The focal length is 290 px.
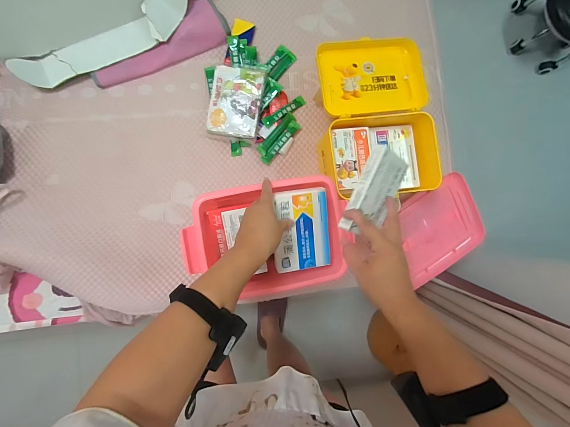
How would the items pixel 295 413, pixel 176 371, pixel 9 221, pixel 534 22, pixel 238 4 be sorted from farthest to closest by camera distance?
pixel 534 22 > pixel 238 4 > pixel 9 221 > pixel 295 413 > pixel 176 371

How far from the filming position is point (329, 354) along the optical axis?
1170 millimetres

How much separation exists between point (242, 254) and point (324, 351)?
0.968 m

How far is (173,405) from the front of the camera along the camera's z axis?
0.273 metres

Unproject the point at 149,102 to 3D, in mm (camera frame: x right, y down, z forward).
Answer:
(-307, -254, 633)

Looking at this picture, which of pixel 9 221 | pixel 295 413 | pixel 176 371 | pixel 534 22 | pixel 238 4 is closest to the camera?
pixel 176 371

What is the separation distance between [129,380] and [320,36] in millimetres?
756

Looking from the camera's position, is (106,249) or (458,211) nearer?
(106,249)

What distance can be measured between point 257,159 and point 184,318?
441 millimetres

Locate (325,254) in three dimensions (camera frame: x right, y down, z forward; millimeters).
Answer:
(70, 71, 514)

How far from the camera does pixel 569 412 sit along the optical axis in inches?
22.85

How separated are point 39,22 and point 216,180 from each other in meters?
0.514

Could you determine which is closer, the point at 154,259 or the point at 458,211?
the point at 154,259

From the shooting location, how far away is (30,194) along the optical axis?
1.964 ft

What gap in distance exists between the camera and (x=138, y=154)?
63.3 centimetres

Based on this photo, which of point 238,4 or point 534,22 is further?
point 534,22

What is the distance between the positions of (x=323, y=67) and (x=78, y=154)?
1.862 feet

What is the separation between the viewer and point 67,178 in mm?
613

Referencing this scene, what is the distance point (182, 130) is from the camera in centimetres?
64.8

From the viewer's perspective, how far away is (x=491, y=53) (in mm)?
1469

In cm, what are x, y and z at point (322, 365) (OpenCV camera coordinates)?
(14.8, 60.7, 116.8)

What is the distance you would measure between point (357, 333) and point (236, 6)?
3.774 ft

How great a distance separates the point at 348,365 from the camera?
1134 mm
